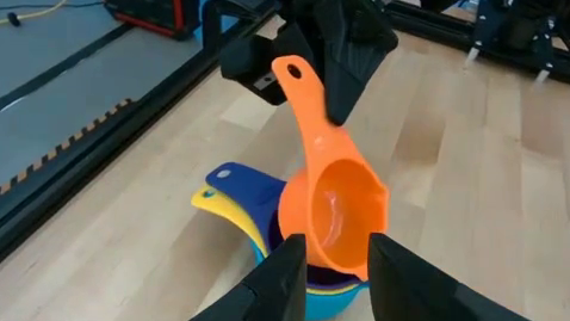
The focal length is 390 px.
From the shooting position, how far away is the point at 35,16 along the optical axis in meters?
2.18

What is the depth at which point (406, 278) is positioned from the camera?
75 millimetres

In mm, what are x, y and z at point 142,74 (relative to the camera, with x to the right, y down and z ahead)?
(-691, -416, 1925)

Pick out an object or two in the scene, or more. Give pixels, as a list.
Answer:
- orange cup (330, 201)

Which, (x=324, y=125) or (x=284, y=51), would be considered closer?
(x=324, y=125)

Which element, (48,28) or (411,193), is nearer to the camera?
(411,193)

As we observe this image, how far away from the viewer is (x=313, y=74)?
24.6cm

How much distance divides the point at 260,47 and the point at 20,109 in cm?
174.6

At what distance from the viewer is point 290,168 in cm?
38.6

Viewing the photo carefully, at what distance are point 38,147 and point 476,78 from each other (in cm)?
156.2

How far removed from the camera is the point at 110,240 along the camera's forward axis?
307 mm

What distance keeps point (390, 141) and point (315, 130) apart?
23.4cm

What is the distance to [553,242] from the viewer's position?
356 millimetres

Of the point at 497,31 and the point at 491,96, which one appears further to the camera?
the point at 497,31

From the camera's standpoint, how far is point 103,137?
36.1 centimetres

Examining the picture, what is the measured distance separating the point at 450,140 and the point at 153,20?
6.660 ft

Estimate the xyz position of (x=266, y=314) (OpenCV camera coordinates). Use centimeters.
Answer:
(-0.3, 2.5, 6.1)

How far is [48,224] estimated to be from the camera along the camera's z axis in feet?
1.02
